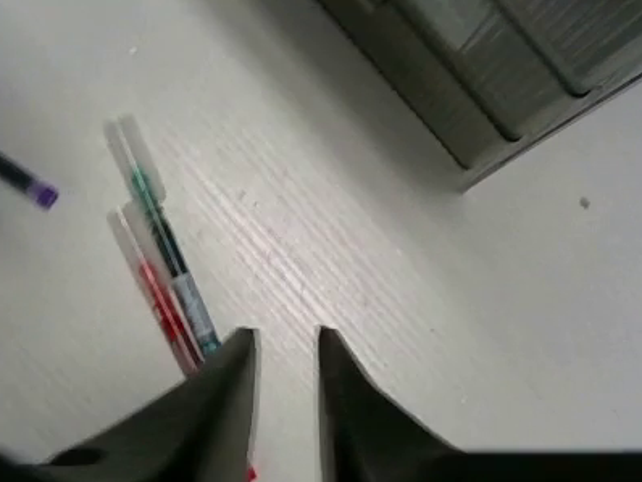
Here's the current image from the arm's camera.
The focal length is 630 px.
Of pixel (94,445) and pixel (171,144), the camera is farther from pixel (171,144).
From the viewpoint, pixel (365,174) is farther than pixel (121,447) by approximately 9.9 inches.
From the viewpoint of this photo, pixel (412,0) is 11.3 inches away.
The actual distance between pixel (365,174) and pixel (121,447) is close to 10.4 inches.
